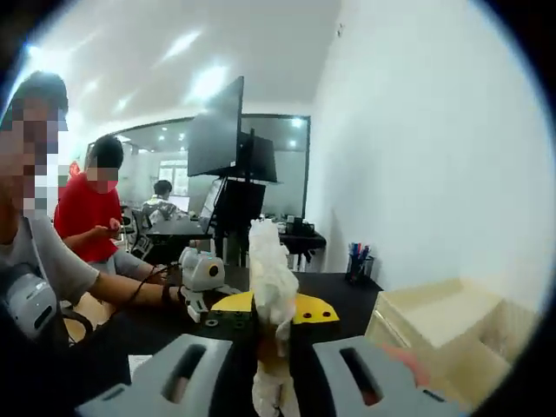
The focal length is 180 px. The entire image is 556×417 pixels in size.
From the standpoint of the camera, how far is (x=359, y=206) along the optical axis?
0.795m

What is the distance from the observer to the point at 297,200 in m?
2.550

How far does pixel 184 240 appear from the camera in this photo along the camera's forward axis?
2.001 feet

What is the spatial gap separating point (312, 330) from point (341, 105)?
1316 mm

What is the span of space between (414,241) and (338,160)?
0.894 meters

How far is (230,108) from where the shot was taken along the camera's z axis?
59.3 cm

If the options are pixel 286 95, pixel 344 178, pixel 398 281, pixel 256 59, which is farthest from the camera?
pixel 286 95

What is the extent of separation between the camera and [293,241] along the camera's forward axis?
132.2cm

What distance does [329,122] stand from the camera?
1.400 meters

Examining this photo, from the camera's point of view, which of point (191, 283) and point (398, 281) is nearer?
point (191, 283)

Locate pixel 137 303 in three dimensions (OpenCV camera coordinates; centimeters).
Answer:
(-31.9, 22.1, 29.3)

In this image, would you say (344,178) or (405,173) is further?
(344,178)

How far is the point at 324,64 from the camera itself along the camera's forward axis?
1.447 metres

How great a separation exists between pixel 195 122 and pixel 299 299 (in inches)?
43.60

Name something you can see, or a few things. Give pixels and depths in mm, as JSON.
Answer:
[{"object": "white bottle", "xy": [271, 287], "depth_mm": 91}, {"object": "black desk", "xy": [156, 330], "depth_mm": 241}]

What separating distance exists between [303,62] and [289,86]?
0.481m

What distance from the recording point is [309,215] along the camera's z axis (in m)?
2.160

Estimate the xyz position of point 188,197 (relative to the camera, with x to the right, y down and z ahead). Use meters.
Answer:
(-1.130, -0.136, 2.210)
